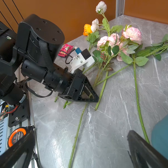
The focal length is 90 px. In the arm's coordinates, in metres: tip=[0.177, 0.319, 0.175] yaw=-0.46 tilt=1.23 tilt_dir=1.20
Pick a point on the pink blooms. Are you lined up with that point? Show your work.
Pink blooms: pixel (131, 33)
Where the gripper would land if lowered vertically: (96, 156)
Error right in the image ≈ 0.159 m
Error up in the image ≈ 0.287 m
Image right, in the arm's axes = (cos(yaw), sin(yaw)) = (cos(-0.46), sin(-0.46)) = (0.896, -0.444)
Image up, in the arm's axes = (-sin(yaw), cos(yaw)) = (0.444, 0.896)
Move = error right × image right + error up × image up = 0.159 × (0.896, -0.444) + 0.287 × (0.444, 0.896) = (0.270, 0.187) m
Target = tip + move = (0.177, 0.319) + (0.270, 0.187) = (0.447, 0.506) m
Length of the move = √(0.270² + 0.187²) = 0.328 m
Lined up (within 0.02 m)? 0.328 ≥ 0.02, so no
